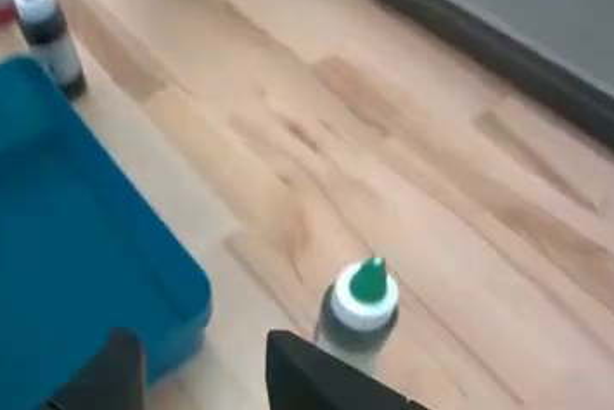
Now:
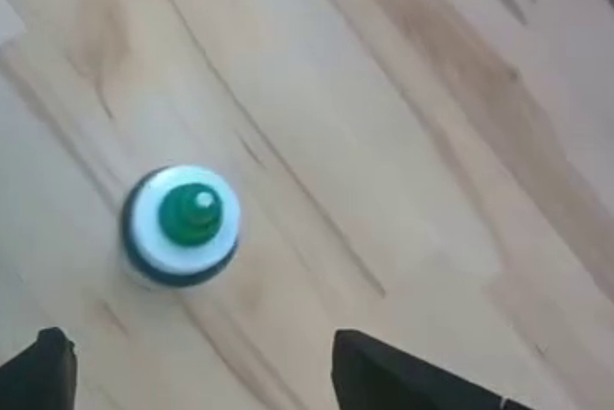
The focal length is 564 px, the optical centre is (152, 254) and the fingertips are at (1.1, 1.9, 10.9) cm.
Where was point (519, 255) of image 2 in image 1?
out of view
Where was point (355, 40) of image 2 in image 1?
[470, 229]
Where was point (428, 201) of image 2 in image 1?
[549, 336]
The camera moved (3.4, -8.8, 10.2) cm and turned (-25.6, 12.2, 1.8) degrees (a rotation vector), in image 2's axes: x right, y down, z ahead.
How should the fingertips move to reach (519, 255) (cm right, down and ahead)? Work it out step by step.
Same point in image 1: out of view, so can't triangulate
Depth by eye ≈ 24.3 cm
Right of the camera ≈ 16.0 cm
Down from the camera ≈ 0.0 cm
From the fingertips = (right, down, depth) − fingertips = (16.0, 0.0, 24.3) − (1.1, 1.9, 10.9) = (14.9, -1.9, 13.4) cm
Between the fingers? no
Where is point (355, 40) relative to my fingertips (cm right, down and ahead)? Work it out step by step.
Same point in image 1: (470, 229)
Lens distortion: small
Without the rotation = (470, 229) rotated by (25.6, -12.2, -1.8) degrees = (350, -41)
Disparity in y = -41 − 40 = -81 px
Pixels from centre = -41 − 254 = -295 px
Depth = (focal length × move down − pixels from centre × move ahead) / disparity = (564 × (-8.8) − (-295) × 10.2) / (-81) = (-4963.2 − (-3009)) / (-81) = -1954.2 / (-81) = 24.1 cm
Right of the camera = (x − centre x) × depth / focal length = (355 − 152) × 24.1 / 564 = 8.7 cm
Down from the camera = (y − centre y) × depth / focal length = (40 − 254) × 24.1 / 564 = -9.1 cm
From the fingertips = (right, down, depth) − fingertips = (8.7, -9.1, 24.1) − (1.1, 1.9, 10.9) = (7.6, -11.0, 13.2) cm
Between the fingers? no
